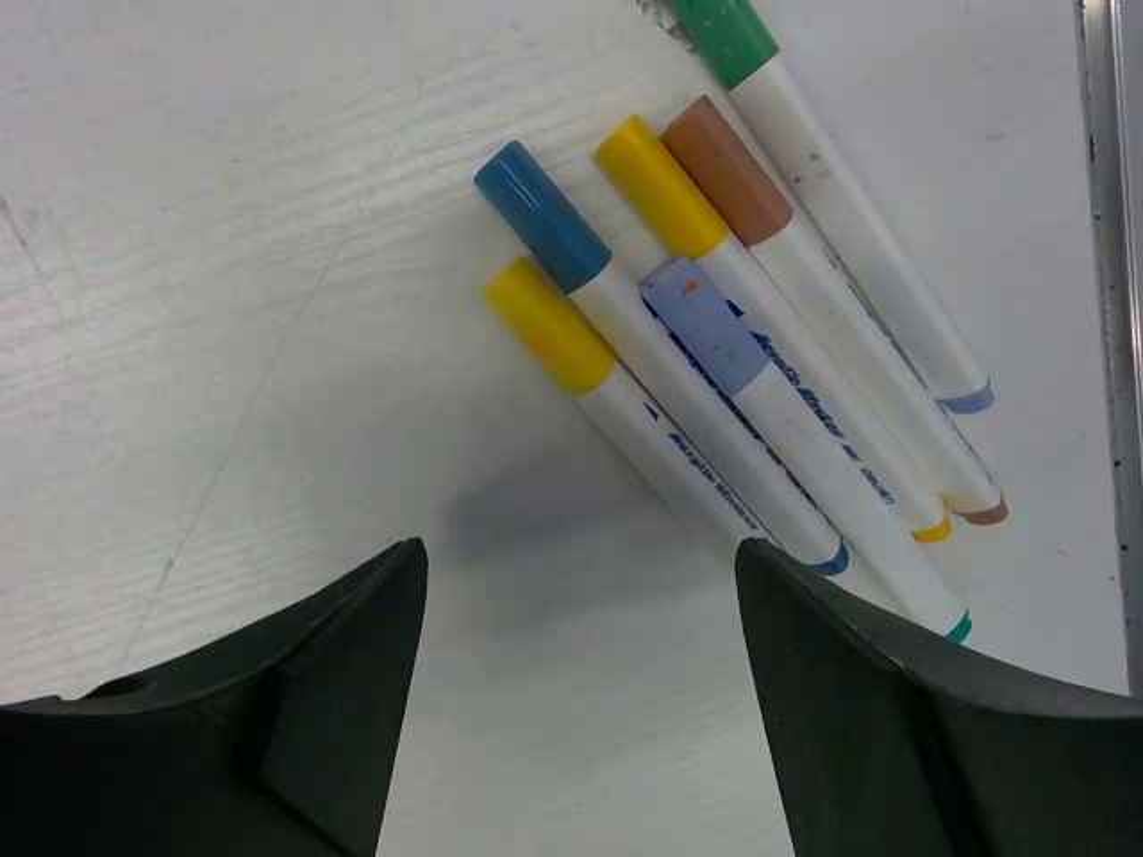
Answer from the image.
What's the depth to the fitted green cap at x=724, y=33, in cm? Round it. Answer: It's about 14 cm away.
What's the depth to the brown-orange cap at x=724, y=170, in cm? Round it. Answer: It's about 14 cm away.
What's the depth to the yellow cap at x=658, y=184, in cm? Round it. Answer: It's about 14 cm away.
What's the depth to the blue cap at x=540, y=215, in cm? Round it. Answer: It's about 14 cm away.
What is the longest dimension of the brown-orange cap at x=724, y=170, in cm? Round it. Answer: That's around 3 cm.
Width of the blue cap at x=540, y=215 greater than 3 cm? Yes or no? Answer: No
